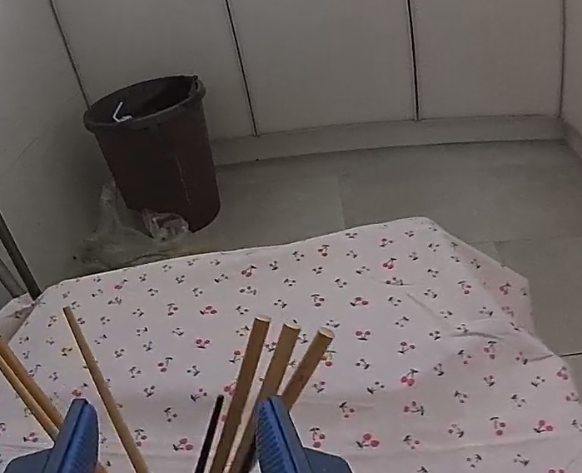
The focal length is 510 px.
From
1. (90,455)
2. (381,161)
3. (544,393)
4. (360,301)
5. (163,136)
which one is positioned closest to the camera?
(90,455)

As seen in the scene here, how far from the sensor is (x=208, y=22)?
3.518ft

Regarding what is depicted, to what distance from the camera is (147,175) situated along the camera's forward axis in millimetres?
989

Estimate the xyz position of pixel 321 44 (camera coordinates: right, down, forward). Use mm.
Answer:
(84, -434, 1112)

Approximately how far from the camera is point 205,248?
3.476ft

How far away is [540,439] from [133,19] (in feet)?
3.622

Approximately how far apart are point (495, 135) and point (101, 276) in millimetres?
1058

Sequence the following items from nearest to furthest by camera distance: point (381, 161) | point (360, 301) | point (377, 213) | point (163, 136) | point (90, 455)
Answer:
point (90, 455), point (360, 301), point (163, 136), point (377, 213), point (381, 161)

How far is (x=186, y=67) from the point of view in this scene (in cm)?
113.7

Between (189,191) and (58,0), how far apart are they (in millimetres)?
562

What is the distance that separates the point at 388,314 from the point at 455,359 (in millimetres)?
82

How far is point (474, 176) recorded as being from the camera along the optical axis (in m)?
1.157

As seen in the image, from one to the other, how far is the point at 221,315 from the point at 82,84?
0.903 m

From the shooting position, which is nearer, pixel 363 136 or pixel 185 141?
pixel 185 141

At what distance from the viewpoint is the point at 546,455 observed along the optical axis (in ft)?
1.124

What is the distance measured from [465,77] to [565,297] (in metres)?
0.584

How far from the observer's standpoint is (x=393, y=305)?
1.596ft

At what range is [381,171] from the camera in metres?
1.220

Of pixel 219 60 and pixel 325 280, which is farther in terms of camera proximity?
pixel 219 60

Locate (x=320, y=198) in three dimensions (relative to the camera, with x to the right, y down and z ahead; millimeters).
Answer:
(69, -85, 1160)

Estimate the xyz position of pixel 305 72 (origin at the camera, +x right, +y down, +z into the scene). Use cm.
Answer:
(4.4, -37.8, 115.2)

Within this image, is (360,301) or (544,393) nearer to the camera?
(544,393)

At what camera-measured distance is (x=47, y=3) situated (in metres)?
1.002
